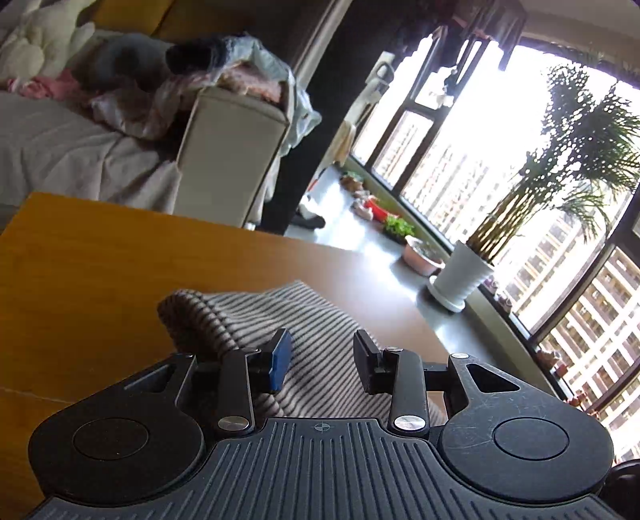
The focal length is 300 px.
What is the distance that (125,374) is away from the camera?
17.5cm

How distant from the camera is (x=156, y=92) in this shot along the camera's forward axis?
0.58 meters

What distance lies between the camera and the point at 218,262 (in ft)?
1.08

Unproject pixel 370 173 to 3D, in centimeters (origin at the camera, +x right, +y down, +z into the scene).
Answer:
(57.1, -105.9, 334.2)

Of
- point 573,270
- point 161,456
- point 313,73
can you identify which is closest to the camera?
point 161,456

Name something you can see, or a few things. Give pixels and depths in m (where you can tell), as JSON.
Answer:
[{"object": "orange-brown table", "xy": [80, 272], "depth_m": 0.215}, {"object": "beige sofa", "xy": [228, 152], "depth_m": 0.664}, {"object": "potted plant", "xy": [460, 280], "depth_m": 1.730}, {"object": "grey-and-white striped garment", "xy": [276, 320]}]

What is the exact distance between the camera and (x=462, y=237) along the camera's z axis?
2.34 m

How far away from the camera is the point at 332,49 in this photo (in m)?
0.96

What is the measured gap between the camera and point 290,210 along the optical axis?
4.778 ft

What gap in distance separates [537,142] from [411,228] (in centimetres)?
130.6

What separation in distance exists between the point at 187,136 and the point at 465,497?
74.5 centimetres

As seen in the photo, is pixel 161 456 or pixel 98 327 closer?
pixel 161 456

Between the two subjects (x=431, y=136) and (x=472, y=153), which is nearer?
(x=472, y=153)

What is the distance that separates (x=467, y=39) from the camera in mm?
1719

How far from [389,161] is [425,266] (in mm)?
1645

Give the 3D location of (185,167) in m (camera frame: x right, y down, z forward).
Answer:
(-0.329, -0.234, 0.648)

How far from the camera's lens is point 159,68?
83.1 cm

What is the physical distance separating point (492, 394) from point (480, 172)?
2620mm
